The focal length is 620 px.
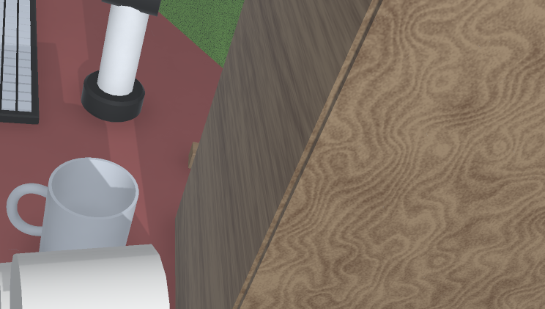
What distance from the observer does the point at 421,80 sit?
32.8cm

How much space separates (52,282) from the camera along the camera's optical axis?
311 millimetres

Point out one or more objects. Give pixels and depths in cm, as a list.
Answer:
- mug (84, 197): 66.1 cm

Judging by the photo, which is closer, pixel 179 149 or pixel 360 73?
pixel 360 73

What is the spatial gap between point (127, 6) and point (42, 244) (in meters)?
0.304

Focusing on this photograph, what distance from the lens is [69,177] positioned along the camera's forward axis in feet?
2.067

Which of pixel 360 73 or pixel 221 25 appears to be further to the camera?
pixel 221 25

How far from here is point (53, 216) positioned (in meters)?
0.584

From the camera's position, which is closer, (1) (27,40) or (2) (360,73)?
(2) (360,73)

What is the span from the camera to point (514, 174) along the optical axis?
1.258 ft

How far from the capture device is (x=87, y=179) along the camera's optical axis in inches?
25.43

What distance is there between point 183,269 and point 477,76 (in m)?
0.401

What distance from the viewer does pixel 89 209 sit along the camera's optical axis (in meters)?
0.675

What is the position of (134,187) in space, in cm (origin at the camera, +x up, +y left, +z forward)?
(-3.3, 13.8, 62.3)

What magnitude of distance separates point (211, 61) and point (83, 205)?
444 mm

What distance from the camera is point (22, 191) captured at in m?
0.595

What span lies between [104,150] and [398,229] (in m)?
0.495

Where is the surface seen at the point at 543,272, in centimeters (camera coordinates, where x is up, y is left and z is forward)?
(-8.5, -19.4, 45.4)
